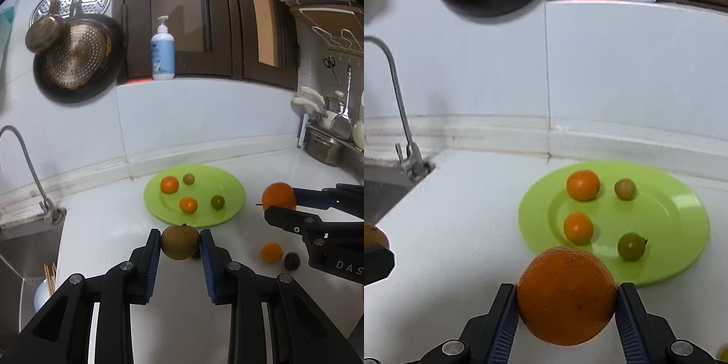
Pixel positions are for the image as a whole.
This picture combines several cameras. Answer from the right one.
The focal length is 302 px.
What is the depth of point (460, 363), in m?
0.072
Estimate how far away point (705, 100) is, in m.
0.374
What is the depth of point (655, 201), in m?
0.372
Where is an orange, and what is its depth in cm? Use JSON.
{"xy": [567, 294], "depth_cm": 10.6}
